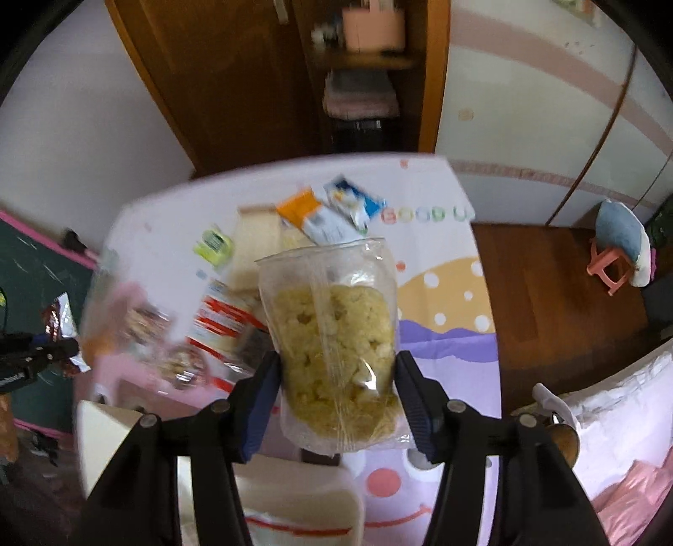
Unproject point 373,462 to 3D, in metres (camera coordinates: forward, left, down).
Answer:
(0.197, -0.034, 0.160)

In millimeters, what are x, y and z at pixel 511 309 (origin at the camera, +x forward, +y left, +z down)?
(871, -707, 82)

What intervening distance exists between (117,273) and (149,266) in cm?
9.8

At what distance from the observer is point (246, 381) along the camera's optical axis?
93 millimetres

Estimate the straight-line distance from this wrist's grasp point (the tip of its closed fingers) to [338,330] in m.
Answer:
0.032

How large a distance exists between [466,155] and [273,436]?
2.967 feet

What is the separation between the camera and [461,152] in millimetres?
688

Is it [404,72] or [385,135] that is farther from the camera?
[385,135]

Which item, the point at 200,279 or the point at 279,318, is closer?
the point at 279,318

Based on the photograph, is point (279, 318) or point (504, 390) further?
point (504, 390)

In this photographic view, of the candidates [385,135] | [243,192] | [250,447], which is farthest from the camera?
[385,135]

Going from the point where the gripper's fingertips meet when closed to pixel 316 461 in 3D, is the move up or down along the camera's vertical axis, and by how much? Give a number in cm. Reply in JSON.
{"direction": "down", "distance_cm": 12.7}

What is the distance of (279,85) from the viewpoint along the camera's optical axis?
95.4 centimetres

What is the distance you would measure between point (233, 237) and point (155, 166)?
4.015 feet

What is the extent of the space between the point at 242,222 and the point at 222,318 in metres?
0.121

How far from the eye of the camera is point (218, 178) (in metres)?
0.378

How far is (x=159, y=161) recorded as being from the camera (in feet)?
3.365

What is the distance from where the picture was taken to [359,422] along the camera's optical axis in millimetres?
101

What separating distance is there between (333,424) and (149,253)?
0.401 metres

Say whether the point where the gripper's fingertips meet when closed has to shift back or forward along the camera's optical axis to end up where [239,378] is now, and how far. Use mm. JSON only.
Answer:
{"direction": "forward", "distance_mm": 114}

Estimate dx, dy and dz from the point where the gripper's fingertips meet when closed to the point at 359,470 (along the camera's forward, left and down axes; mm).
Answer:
(66, -19, 131)

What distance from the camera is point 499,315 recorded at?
2.856 ft

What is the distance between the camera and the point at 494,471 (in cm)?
17.2

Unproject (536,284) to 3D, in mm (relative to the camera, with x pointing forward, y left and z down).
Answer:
(893, -883, -19)

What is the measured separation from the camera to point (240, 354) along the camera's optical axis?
24.5cm

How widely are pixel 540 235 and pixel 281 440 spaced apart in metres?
1.381

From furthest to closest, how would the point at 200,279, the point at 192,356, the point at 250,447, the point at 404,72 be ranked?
the point at 404,72 > the point at 200,279 > the point at 192,356 > the point at 250,447
